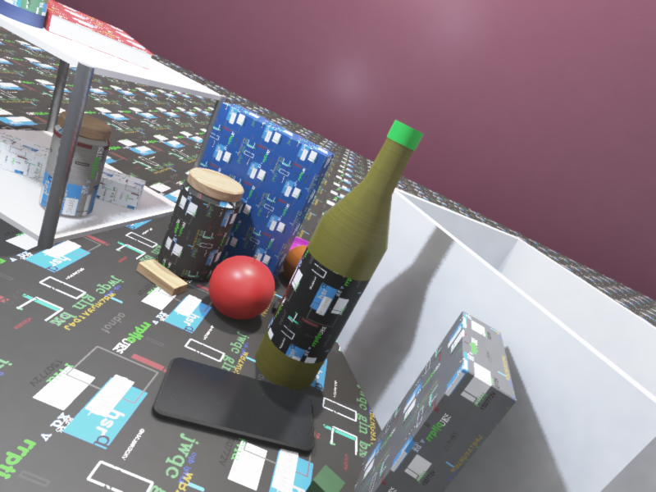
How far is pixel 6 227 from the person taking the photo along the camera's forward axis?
0.476 meters

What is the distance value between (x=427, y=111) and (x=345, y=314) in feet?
8.649

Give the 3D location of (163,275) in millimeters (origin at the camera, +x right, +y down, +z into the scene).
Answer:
(-208, 37, 509)

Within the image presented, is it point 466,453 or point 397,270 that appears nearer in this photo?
point 466,453

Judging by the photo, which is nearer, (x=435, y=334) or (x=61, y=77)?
(x=435, y=334)

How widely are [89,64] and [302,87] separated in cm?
253.8

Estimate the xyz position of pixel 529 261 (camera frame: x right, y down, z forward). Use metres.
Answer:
(0.334, 0.025, 0.669)

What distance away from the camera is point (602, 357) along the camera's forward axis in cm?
28.7

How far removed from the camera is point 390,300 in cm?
49.6

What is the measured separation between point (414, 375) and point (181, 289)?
301mm

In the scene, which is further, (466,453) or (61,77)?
(61,77)

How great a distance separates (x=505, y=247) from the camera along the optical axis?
2.283ft

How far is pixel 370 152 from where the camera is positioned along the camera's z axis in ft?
9.485

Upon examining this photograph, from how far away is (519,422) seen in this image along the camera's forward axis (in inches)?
12.66

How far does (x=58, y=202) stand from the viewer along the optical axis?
45.3cm

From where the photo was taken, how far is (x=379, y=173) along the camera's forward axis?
0.383 m

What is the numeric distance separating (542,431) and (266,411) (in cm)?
23.9
